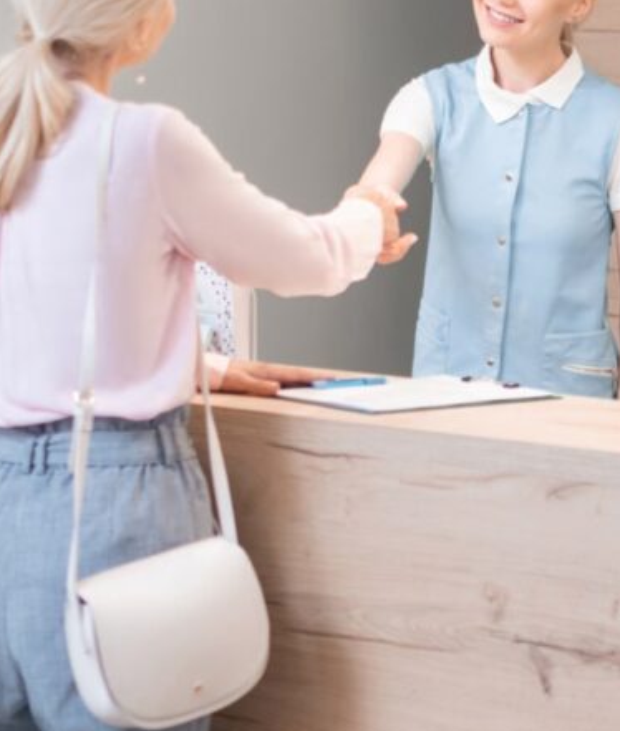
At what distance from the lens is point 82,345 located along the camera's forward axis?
233 cm

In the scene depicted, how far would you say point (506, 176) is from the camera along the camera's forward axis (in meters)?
3.41

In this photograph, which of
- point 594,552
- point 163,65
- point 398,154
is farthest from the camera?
point 163,65

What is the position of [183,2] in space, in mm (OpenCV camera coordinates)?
(-270, -777, 5313)

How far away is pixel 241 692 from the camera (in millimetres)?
2347

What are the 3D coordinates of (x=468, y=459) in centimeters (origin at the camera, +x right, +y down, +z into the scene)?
(15, 9, 234)

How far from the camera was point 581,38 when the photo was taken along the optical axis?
18.7 ft

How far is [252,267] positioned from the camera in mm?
2376

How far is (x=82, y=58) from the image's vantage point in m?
2.38

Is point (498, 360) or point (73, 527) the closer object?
point (73, 527)

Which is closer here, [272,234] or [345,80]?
[272,234]

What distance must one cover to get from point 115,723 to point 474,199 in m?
1.35

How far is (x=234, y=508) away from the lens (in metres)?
2.54

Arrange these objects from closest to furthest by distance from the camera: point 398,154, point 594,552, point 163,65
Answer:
point 594,552 → point 398,154 → point 163,65

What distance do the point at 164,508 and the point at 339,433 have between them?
19 centimetres

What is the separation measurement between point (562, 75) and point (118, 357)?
126 centimetres

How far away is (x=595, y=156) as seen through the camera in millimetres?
3393

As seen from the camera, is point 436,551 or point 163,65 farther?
point 163,65

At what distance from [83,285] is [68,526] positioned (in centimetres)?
24

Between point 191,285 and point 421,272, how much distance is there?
3.78m

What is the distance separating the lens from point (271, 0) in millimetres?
5585

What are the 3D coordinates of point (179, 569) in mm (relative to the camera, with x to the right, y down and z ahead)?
(-124, 193, 2305)

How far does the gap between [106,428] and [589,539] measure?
482mm
